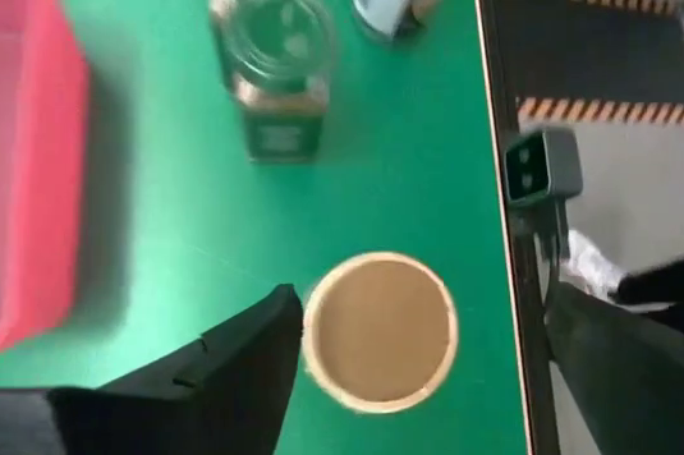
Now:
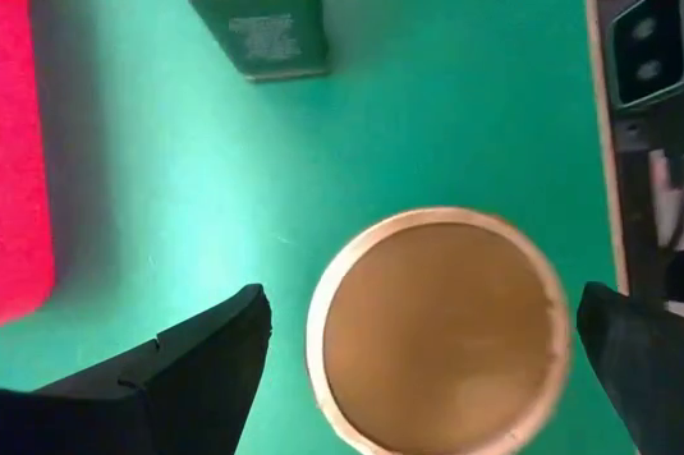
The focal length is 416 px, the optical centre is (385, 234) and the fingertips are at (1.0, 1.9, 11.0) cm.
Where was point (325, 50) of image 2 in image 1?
[314, 147]
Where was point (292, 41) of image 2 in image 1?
[295, 141]
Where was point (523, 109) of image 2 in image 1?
[448, 197]
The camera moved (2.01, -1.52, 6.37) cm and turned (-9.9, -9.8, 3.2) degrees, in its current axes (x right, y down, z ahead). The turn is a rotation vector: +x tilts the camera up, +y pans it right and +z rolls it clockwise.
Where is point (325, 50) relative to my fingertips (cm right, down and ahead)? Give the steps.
Match in image 1: (314, 147)
Lens distortion: small
Without the rotation = (314, 147) rotated by (9.9, 9.8, -3.2) degrees = (377, 73)
Parallax in x = 377 - 325 = 52 px
Pixels from centre = 377 - 385 = -8 px
Depth = (focal length * move right - pixels from centre * move ahead) / parallax = (416 * 2.01 - (-8) * 6.37) / 52 = (836.16 - (-50.96)) / 52 = 887.12 / 52 = 17.1 cm
Right of the camera = (x - centre x) * depth / focal length = (325 - 385) * 17.1 / 416 = -2.5 cm
Down from the camera = (y - centre y) * depth / focal length = (50 - 234) * 17.1 / 416 = -7.6 cm
Offset = (right, down, depth) - fingertips = (-2.5, -7.6, 17.1) - (1.0, 1.9, 11.0) = (-3.5, -9.5, 6.1) cm
If I closed now, would that point be between the fingertips? no
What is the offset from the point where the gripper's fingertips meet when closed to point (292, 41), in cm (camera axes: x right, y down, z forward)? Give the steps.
Match in image 1: (295, 141)
Lens distortion: small
Without the rotation = (295, 141) rotated by (9.9, 9.8, -3.2) degrees = (358, 68)
Parallax in x = 358 - 292 = 66 px
Pixels from centre = 358 - 385 = -27 px
Depth = (focal length * move right - pixels from centre * move ahead) / parallax = (416 * 2.01 - (-27) * 6.37) / 66 = (836.16 - (-171.99)) / 66 = 1008.15 / 66 = 15.3 cm
Right of the camera = (x - centre x) * depth / focal length = (292 - 385) * 15.3 / 416 = -3.4 cm
Down from the camera = (y - centre y) * depth / focal length = (41 - 234) * 15.3 / 416 = -7.1 cm
Offset = (right, down, depth) - fingertips = (-3.4, -7.1, 15.3) - (1.0, 1.9, 11.0) = (-4.4, -9.0, 4.3) cm
If I closed now, would that point be between the fingertips? no
